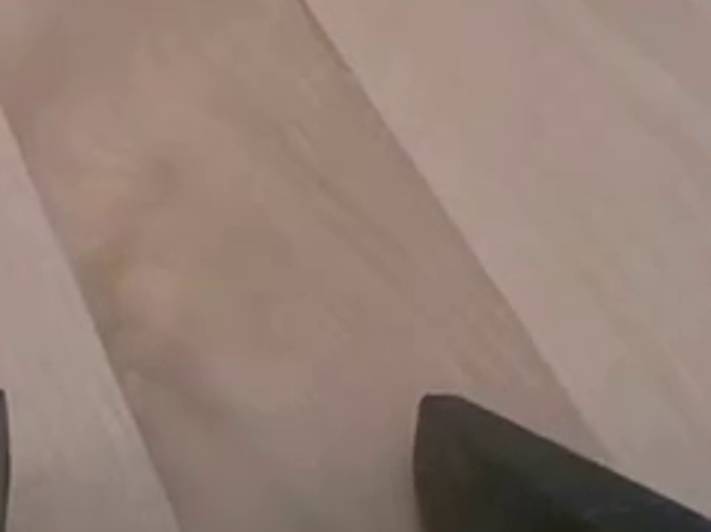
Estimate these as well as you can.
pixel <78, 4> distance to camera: 14.6 centimetres
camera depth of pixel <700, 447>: 11.9 centimetres
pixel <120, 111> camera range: 13.7 centimetres
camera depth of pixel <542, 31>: 14.8 centimetres
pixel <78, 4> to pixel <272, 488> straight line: 8.2 centimetres
